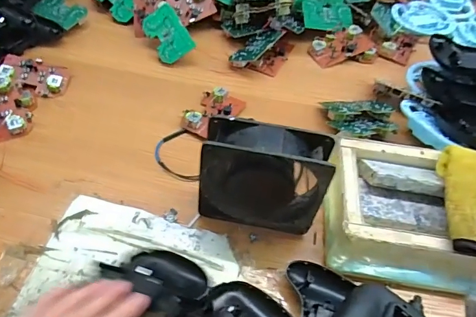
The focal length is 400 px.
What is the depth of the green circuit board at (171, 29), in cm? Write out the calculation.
Edges: (154, 9), (182, 57)
Physical span ≈ 8.5 cm
Apparent span = sqrt((182 - 154)^2 + (57 - 9)^2) = 56 px
Depth = focal length * physical span / apparent span = 400 * 8.5 / 56 = 60.7 cm
